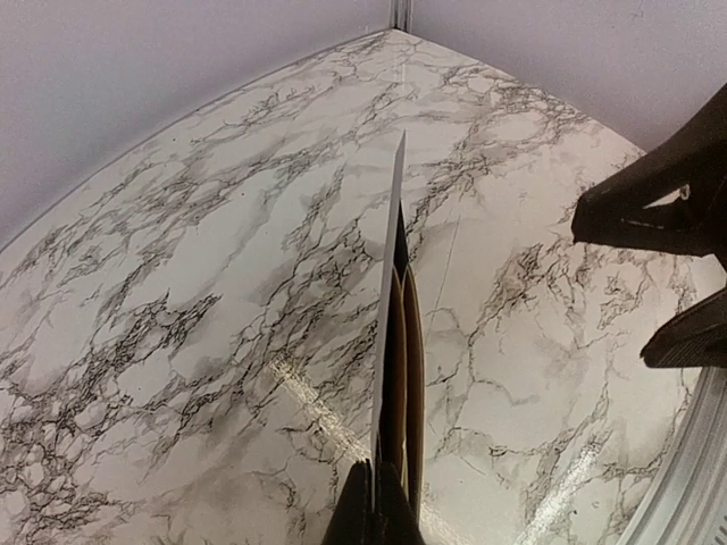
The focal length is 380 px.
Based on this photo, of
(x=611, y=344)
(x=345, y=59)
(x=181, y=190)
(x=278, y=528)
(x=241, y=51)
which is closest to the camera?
(x=278, y=528)

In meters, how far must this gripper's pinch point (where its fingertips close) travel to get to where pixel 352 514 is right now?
0.03

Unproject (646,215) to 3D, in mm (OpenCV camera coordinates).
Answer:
(88, -21, 99)

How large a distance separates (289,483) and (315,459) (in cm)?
2.6

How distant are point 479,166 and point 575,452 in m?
0.31

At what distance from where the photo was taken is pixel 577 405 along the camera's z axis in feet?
0.87

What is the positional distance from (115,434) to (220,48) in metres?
0.55

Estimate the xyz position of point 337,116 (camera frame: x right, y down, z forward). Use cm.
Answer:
(-4.3, -21.5, 47.0)

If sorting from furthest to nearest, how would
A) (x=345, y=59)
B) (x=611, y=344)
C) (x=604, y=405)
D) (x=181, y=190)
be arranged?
(x=345, y=59) → (x=181, y=190) → (x=611, y=344) → (x=604, y=405)

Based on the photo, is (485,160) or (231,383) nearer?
(231,383)

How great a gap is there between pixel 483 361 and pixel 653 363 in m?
0.22

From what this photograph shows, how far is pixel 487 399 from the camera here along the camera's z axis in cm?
27.2

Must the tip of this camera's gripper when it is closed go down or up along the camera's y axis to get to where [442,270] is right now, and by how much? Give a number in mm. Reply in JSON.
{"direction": "up", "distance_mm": 62}

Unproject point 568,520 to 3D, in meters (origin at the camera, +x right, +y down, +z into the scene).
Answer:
(0.144, 0.175, 0.217)

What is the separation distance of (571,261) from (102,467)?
46.3 cm

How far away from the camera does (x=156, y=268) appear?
13.57 inches

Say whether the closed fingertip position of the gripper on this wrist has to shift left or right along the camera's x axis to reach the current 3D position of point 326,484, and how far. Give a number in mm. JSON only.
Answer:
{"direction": "left", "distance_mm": 32}

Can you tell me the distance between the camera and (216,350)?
0.30 m

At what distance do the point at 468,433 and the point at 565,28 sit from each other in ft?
1.99

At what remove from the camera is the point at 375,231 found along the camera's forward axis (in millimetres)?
362

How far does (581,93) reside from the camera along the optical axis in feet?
1.71

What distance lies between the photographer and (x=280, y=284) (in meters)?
0.33

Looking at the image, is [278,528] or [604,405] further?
[604,405]

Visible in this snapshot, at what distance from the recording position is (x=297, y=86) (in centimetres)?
52.1

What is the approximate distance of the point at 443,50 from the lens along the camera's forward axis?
0.59 meters

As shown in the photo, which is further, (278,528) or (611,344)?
(611,344)

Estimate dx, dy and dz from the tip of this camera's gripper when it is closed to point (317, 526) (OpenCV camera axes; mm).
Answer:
(-37, 116, 132)
